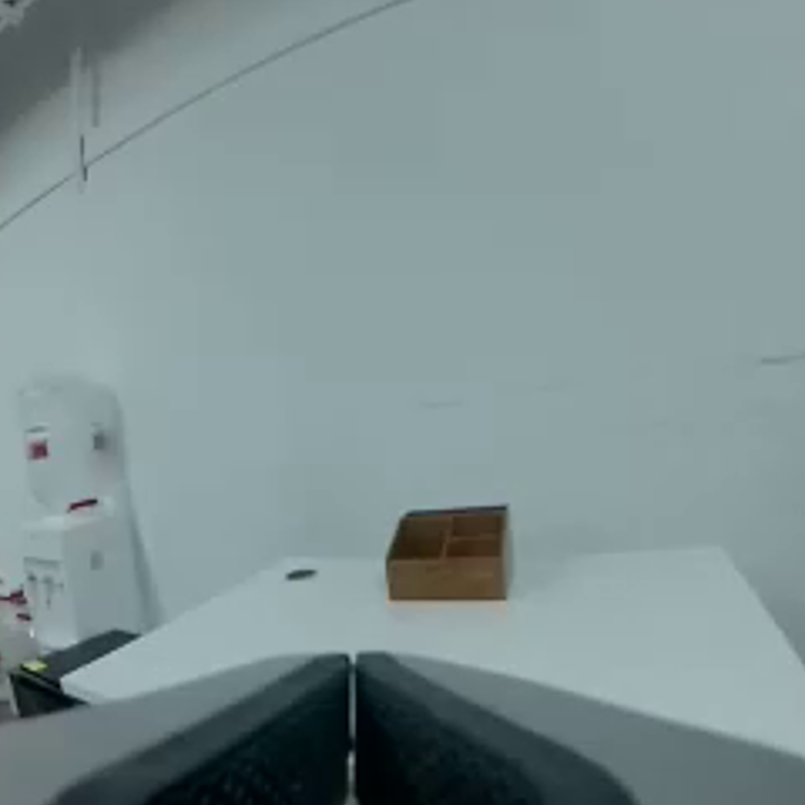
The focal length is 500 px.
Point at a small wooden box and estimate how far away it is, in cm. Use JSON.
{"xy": [447, 555], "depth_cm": 81.7}
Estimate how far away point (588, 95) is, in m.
0.98
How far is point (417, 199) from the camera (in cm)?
117.4
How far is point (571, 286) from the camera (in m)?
1.03
